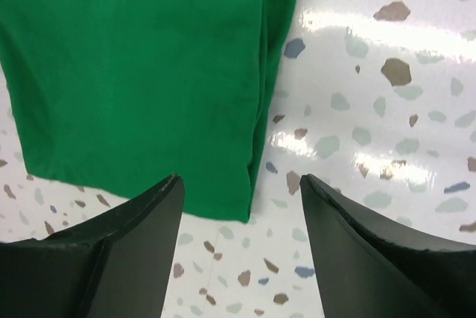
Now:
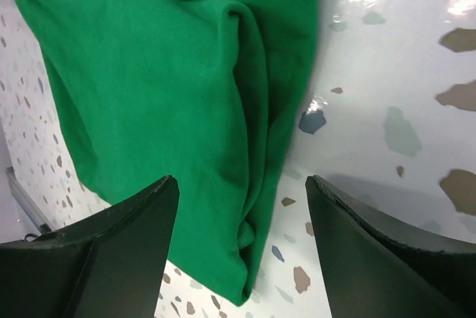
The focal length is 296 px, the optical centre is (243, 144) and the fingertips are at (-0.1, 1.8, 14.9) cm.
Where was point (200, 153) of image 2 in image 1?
[215, 81]
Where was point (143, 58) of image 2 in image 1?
[155, 1]
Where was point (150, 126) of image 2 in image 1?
[158, 70]
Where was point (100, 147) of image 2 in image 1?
[75, 115]
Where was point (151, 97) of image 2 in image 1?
[161, 41]
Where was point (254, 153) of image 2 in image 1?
[261, 77]
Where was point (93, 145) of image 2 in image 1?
[56, 120]
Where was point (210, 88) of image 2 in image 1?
[243, 13]
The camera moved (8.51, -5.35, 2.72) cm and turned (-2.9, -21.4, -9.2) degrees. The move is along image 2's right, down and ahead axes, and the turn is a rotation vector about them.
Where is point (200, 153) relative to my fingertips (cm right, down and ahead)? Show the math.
In image 1: (215, 81)
Lens distortion: small
Corrected for the turn = (215, 81) rotated by (2.9, 21.4, 9.2) degrees = (340, 67)
Parallax in x = 340 − 200 = 140 px
Pixels from centre = 340 − 243 = 97 px
Depth = (focal length × move right − pixels from centre × move ahead) / parallax = (296 × 8.51 − 97 × 2.72) / 140 = (2518.96 − 263.84) / 140 = 2255.12 / 140 = 16.1 cm
Right of the camera = (x − centre x) × depth / focal length = (200 − 243) × 16.1 / 296 = -2.3 cm
Down from the camera = (y − centre y) × depth / focal length = (153 − 144) × 16.1 / 296 = 0.5 cm
Offset = (right, down, depth) − fingertips = (-2.3, 0.5, 16.1) − (-0.1, 1.8, 14.9) = (-2.2, -1.3, 1.2) cm
Would closing now pinch that exact spot? no
